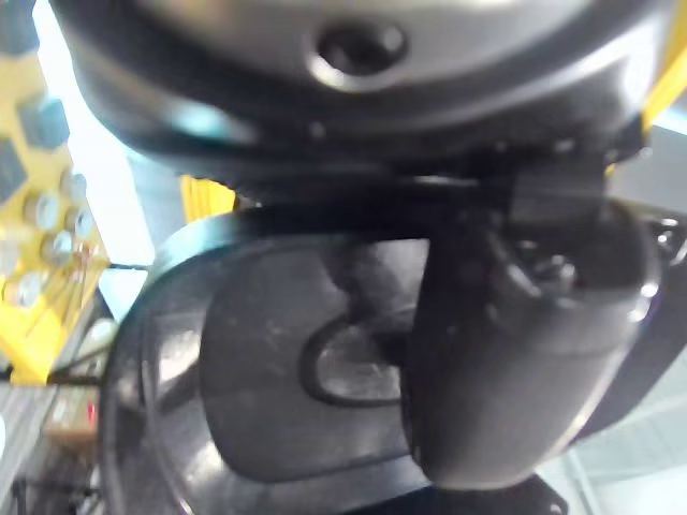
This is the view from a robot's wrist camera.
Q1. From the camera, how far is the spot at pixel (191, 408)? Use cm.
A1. approximately 11.0 cm

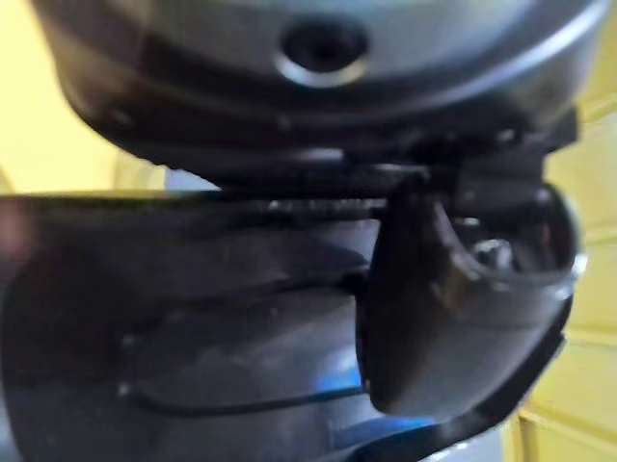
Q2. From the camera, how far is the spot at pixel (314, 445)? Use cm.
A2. approximately 11.0 cm

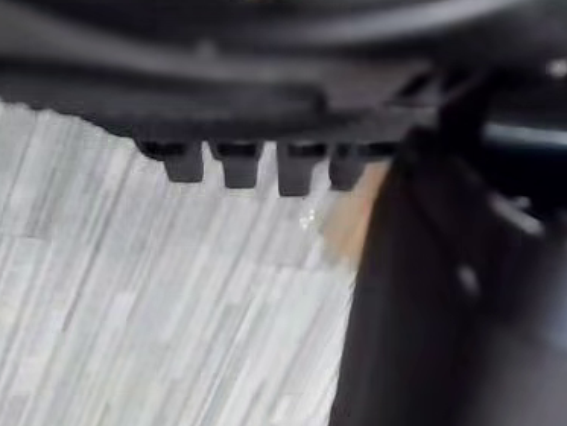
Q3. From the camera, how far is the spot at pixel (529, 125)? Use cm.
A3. approximately 4.9 cm

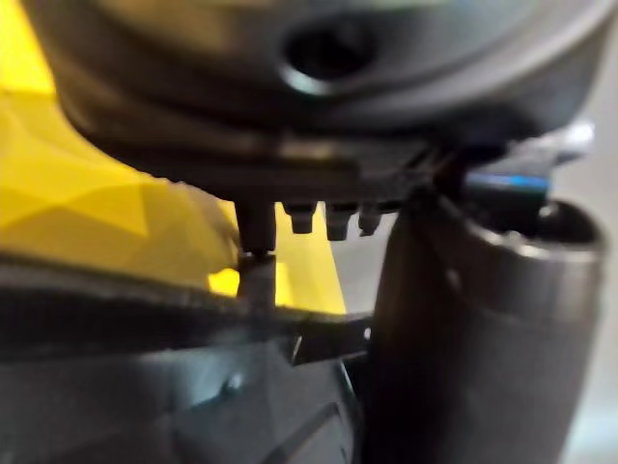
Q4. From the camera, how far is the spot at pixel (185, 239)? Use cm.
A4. approximately 11.3 cm

